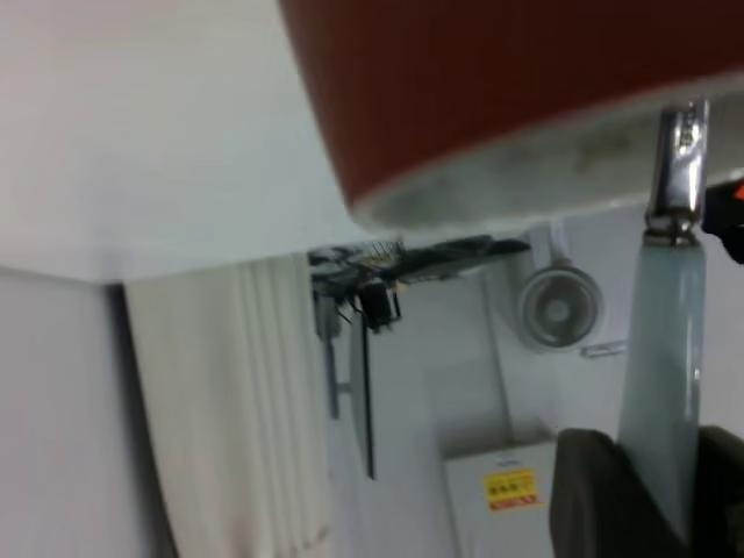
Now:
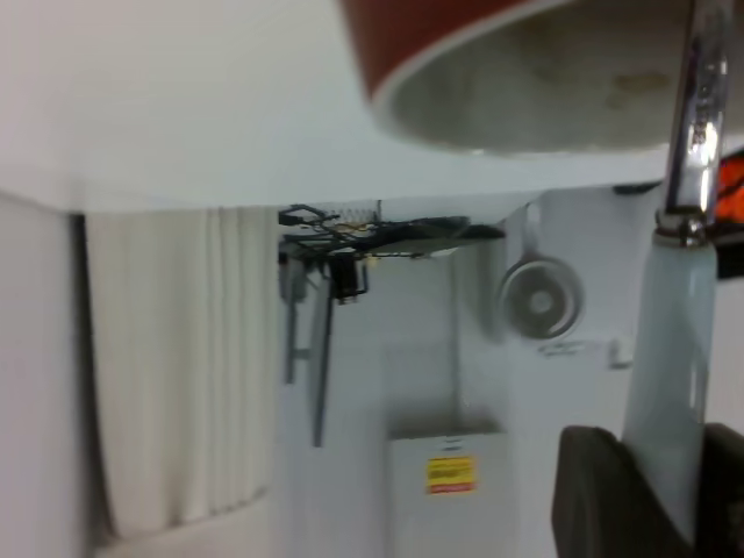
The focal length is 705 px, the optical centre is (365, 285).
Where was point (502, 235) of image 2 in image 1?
[527, 247]
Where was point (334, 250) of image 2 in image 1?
[362, 283]
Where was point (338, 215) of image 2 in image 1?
[361, 250]
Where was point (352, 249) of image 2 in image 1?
[380, 279]
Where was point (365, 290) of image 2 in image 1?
[398, 317]
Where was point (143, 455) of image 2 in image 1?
[205, 508]
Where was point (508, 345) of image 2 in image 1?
[548, 354]
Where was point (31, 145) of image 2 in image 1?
[68, 232]
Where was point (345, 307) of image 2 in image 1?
[381, 336]
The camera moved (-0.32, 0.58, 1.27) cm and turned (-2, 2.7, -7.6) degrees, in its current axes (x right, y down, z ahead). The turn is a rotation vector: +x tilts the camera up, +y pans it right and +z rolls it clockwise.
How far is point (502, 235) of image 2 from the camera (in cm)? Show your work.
In image 1: (527, 247)
Lens distortion: small
Without the rotation = (527, 247) rotated by (2, -2.7, 7.6) degrees = (498, 242)
Shift in y = 242 - 235 = 7 px, too small to triangulate
Depth ≈ 93.6 cm
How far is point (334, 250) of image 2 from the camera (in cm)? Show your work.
In image 1: (362, 283)
Lens distortion: small
Without the rotation = (362, 283) rotated by (2, -2.7, 7.6) degrees = (331, 256)
Shift in y = 256 - 250 = 6 px, too small to triangulate
Depth ≈ 90.9 cm
